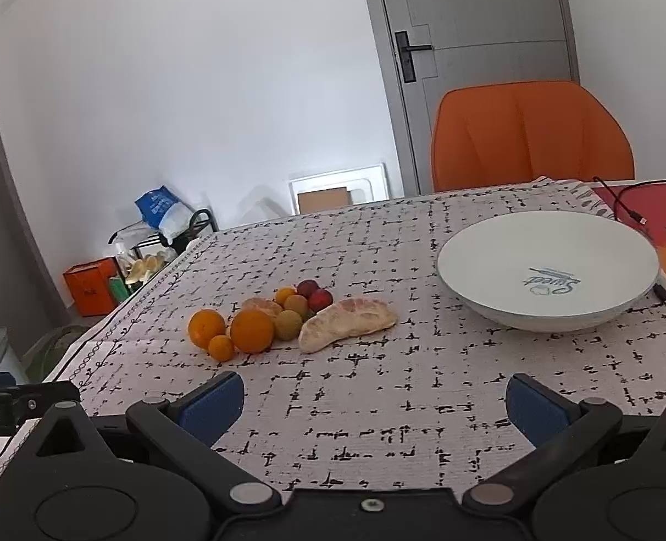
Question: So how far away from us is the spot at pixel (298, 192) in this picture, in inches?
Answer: 75.7 inches

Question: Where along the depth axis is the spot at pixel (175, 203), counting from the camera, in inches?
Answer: 79.3 inches

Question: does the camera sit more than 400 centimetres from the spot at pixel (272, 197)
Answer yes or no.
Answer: no

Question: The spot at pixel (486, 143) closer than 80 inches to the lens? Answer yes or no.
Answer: yes

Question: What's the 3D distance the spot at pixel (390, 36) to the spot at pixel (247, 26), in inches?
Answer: 25.9 inches

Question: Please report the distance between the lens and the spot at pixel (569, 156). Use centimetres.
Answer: 77.9 centimetres

